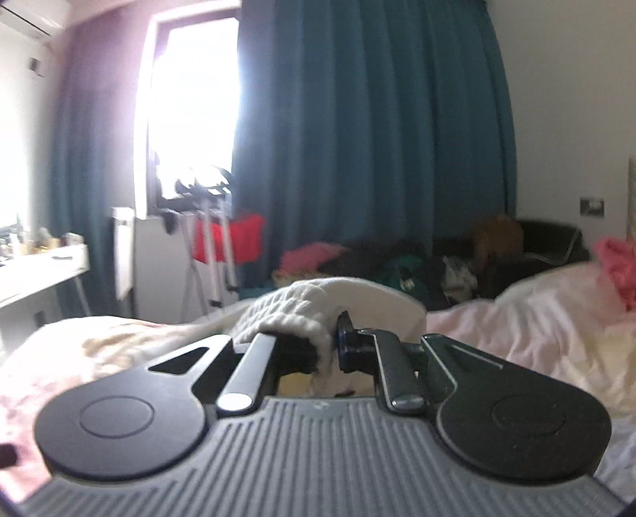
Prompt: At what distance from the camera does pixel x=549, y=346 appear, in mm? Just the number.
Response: 381

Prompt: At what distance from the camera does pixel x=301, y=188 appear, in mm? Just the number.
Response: 1483

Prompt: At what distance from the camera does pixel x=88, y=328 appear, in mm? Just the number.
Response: 469

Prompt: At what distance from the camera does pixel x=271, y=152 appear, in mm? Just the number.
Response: 1440

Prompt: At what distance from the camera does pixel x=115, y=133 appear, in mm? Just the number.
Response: 1462

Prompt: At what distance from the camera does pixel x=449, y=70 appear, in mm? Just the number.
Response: 1379

